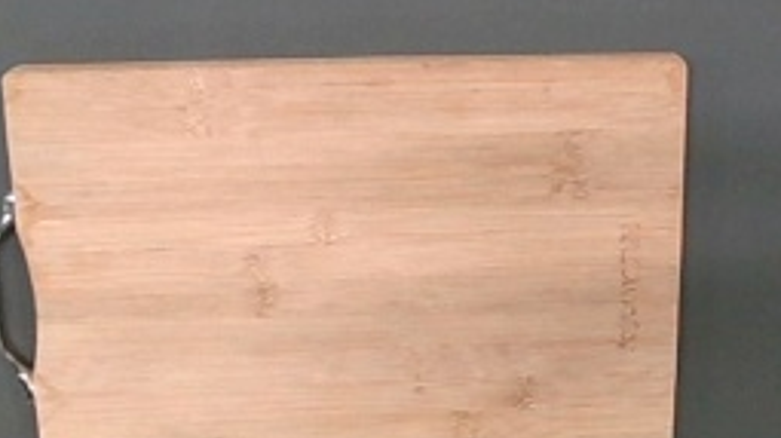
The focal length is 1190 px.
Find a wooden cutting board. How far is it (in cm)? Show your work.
Location: (335, 283)
Endpoints: (36, 290), (679, 276)
Size in the image = √((679 - 36)² + (290 - 276)²) = 643 px
Real size ≈ 32.6 cm
Distance = focal length × real size / size in the image = 1190 × 32.6 / 643 = 60.3 cm
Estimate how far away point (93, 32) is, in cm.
57.7
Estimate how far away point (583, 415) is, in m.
0.628
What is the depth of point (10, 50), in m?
0.576
